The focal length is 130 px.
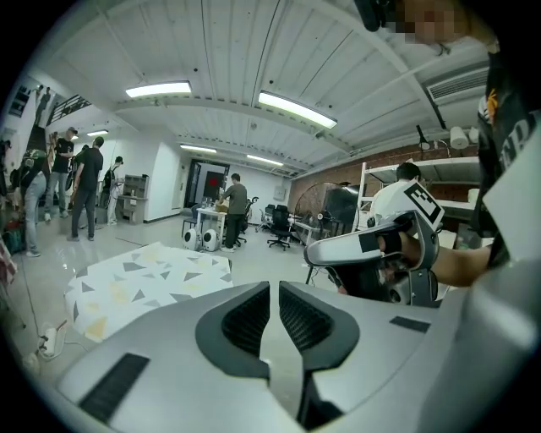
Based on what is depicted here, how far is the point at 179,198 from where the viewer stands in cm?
481.5

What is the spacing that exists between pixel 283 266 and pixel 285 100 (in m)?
2.751

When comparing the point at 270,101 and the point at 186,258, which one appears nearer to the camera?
the point at 186,258

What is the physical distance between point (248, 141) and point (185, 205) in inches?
165.03

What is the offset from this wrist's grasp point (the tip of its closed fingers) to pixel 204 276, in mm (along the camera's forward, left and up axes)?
(464, 354, -233)

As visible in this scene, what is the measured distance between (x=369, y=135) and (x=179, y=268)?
11.500ft

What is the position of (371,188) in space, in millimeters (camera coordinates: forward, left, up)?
(2120, -1935, 616)

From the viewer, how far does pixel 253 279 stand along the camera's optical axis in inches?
70.56

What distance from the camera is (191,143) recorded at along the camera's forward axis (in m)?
3.553

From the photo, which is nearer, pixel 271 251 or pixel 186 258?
pixel 186 258

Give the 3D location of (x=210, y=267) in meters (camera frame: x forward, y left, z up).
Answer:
(0.669, 0.354, -0.276)

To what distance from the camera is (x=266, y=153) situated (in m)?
4.179

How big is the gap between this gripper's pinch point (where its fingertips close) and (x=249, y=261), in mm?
2392

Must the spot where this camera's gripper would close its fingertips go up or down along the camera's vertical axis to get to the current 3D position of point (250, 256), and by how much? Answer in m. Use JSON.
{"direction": "down", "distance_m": 0.715}

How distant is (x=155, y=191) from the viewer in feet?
10.039

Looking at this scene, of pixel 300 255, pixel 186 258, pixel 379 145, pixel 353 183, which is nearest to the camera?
pixel 186 258

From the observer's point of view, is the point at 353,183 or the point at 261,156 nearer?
the point at 353,183

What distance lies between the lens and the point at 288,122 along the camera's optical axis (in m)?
2.226

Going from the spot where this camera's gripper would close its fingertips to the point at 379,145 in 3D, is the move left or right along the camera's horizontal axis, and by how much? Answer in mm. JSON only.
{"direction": "right", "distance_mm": 2088}

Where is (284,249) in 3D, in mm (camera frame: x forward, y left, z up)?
(3441, -319, -808)

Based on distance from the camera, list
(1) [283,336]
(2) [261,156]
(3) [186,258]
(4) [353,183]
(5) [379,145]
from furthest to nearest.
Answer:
1. (2) [261,156]
2. (4) [353,183]
3. (5) [379,145]
4. (1) [283,336]
5. (3) [186,258]

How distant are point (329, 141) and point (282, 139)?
1.274 metres

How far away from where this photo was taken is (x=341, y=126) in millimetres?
2052

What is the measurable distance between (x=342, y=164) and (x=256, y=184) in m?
3.309

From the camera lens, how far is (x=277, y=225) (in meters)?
3.684

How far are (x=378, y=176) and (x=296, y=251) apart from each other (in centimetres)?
260.3

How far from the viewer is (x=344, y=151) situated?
8.790 feet
